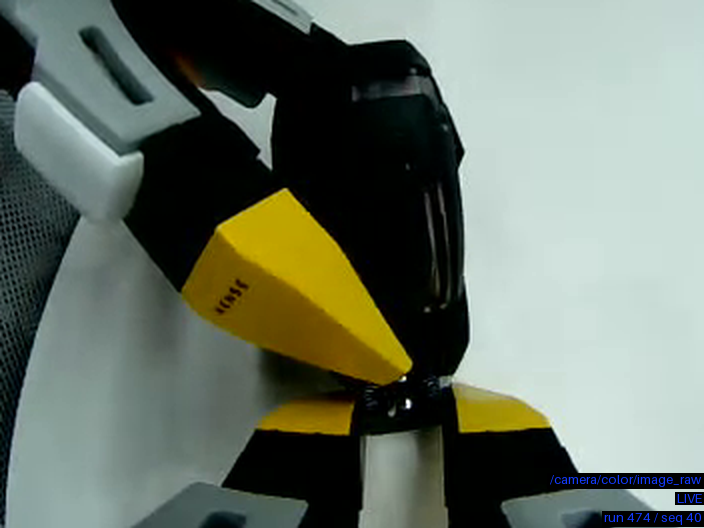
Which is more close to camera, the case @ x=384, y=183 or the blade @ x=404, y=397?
case
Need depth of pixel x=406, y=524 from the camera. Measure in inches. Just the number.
4.2
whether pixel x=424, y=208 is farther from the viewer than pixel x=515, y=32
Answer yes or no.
No.
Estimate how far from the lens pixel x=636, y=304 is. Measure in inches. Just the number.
5.1
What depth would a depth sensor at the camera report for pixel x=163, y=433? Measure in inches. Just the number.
5.3
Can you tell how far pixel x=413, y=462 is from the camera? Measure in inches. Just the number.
4.6
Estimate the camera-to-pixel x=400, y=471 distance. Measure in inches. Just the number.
4.6
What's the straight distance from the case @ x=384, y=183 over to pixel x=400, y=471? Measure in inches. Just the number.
3.4
